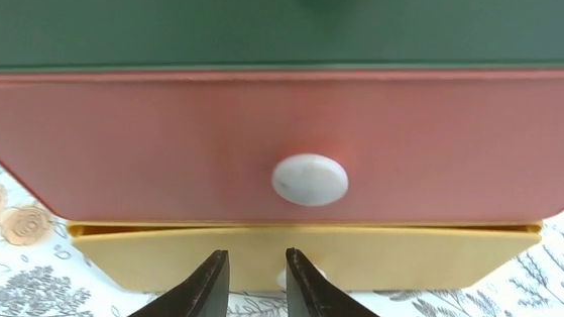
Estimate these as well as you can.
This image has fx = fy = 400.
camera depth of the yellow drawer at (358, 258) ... 171 mm
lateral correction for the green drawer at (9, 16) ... Left
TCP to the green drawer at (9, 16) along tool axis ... 9 mm
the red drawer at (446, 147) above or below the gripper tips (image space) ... Above
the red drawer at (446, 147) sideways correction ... Right by 49 mm
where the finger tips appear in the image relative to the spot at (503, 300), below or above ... Above
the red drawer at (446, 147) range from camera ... 100 mm
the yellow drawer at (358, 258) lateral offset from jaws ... Right by 44 mm
